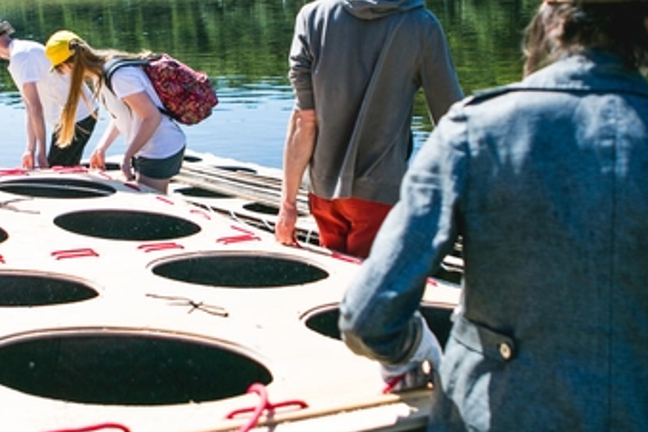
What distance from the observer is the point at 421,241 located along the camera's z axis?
218cm

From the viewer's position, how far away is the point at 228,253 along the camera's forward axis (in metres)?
4.79

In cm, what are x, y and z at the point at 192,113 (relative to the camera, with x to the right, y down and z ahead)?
(-89, -69, 630)

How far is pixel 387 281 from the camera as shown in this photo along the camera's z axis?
2.21 metres

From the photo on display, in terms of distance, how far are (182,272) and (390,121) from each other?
129cm

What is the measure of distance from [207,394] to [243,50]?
23.0 meters

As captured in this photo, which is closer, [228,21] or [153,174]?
[153,174]

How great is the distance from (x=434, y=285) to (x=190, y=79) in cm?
258

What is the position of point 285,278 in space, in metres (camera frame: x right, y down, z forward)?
(-0.19, 0.30, 4.71)

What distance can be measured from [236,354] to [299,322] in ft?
1.16

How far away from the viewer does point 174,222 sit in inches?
220

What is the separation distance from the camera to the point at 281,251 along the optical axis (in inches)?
185

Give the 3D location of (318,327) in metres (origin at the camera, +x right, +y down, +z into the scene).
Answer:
(-0.03, 0.48, 4.17)

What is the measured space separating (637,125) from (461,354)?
686mm

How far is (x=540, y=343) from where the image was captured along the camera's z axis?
2.22m

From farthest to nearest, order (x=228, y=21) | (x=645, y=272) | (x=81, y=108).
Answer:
(x=228, y=21) > (x=81, y=108) > (x=645, y=272)

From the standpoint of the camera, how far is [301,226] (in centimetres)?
730

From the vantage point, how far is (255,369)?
11.7 feet

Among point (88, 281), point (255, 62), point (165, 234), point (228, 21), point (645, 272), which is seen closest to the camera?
point (645, 272)

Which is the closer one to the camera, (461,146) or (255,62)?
(461,146)

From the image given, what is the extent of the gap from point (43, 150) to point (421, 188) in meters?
6.23

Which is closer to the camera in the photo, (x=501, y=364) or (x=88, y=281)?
(x=501, y=364)

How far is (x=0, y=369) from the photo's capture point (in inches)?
146
